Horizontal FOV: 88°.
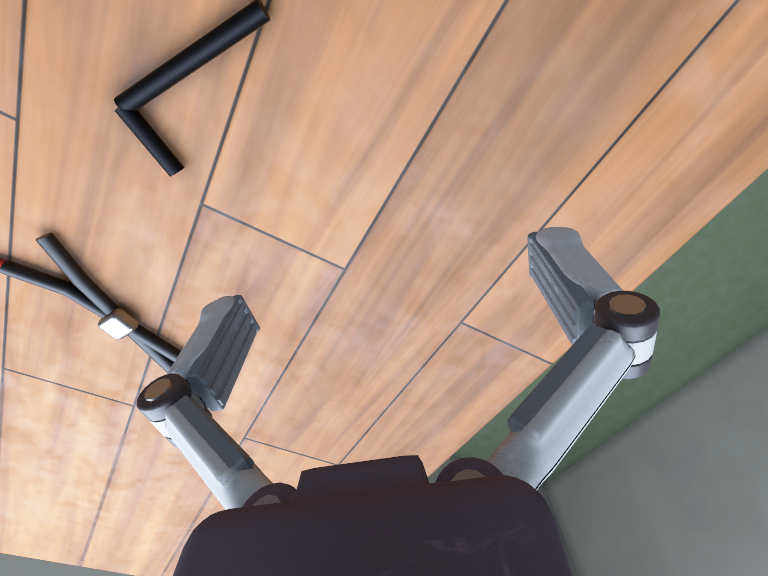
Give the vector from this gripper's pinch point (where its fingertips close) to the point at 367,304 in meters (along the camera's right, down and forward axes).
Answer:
(-0.014, 0.017, 0.224)

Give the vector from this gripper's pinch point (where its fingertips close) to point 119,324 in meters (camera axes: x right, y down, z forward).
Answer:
(-0.224, 0.033, 0.206)

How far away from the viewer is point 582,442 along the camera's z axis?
1.79 metres

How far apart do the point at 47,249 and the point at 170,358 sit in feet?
0.42

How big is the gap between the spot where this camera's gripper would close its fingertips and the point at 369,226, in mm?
187

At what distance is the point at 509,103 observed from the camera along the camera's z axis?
10.37 inches

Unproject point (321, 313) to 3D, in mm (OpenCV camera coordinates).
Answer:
(-56, 23, 358)

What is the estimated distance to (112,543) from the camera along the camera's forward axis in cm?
58.7

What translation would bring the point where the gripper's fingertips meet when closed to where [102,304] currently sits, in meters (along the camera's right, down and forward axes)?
(-0.236, 0.016, 0.202)

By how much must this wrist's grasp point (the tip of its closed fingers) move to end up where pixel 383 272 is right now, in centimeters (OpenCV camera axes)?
(0.0, -1.1, 20.5)

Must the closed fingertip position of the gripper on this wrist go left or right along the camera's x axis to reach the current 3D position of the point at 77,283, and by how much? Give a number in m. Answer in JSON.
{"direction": "left", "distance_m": 0.246}

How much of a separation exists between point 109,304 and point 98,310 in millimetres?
11

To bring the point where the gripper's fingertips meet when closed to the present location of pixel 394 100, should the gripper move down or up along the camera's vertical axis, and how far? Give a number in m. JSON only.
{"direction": "up", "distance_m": 0.121}

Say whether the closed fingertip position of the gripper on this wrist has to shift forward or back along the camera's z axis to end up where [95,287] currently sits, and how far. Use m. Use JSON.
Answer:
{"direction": "forward", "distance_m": 0.198}

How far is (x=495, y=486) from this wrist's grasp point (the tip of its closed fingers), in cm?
8.3

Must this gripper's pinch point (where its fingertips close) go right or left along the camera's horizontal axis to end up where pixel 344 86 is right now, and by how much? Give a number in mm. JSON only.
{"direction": "left", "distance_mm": 25}

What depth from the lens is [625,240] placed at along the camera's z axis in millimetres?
325

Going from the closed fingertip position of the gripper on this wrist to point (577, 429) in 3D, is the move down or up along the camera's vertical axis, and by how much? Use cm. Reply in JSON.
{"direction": "down", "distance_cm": 2.8}

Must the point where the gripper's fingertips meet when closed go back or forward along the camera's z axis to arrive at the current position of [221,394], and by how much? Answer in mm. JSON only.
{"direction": "back", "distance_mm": 19}

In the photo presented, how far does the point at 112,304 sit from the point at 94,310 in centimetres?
1.4
